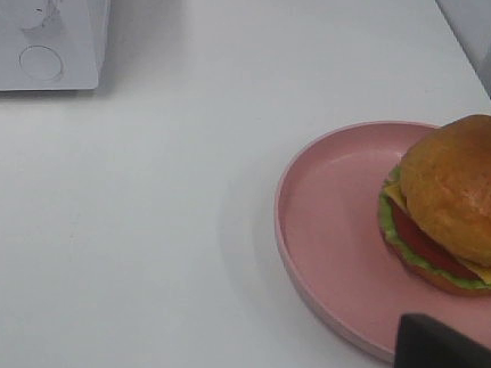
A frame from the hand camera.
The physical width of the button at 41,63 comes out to 3 centimetres.
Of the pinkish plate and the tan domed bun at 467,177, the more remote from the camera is the pinkish plate.
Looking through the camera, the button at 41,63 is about 48 centimetres away.
